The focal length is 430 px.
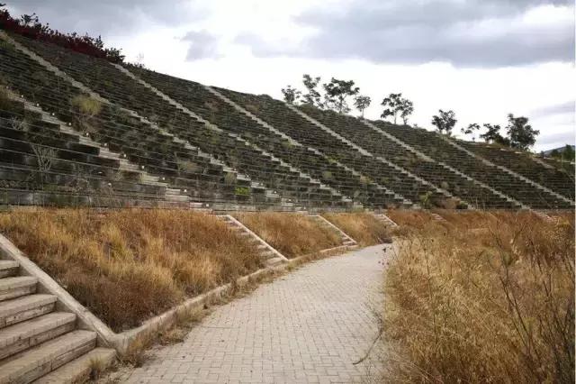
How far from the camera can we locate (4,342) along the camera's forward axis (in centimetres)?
430

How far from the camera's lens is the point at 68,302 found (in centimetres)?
557

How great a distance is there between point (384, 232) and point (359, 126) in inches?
902

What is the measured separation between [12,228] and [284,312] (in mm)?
4670

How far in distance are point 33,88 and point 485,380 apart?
17.9 meters

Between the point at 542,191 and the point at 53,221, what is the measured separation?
40070 millimetres

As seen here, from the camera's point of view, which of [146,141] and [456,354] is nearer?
[456,354]

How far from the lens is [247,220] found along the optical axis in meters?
14.4

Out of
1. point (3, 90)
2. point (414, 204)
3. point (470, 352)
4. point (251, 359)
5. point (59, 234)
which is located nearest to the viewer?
point (470, 352)

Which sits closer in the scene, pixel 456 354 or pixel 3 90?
pixel 456 354

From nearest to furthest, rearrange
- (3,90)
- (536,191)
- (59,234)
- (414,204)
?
(59,234), (3,90), (414,204), (536,191)

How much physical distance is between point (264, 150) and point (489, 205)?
17582mm

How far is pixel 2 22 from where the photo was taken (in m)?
28.9

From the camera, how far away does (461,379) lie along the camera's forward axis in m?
3.47

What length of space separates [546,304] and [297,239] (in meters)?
11.5

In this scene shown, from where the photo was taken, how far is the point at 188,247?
9.34m

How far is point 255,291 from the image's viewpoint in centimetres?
923

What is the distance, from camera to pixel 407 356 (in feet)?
15.1

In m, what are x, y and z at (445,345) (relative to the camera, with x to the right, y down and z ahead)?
(1.47, 1.44, 3.98)

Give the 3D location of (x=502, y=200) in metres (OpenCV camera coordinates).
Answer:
(16.69, 0.66, 33.09)

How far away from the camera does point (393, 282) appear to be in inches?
340

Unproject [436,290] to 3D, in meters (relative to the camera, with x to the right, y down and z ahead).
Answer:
(1.80, 1.19, 5.15)

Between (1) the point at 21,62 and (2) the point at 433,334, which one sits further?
(1) the point at 21,62
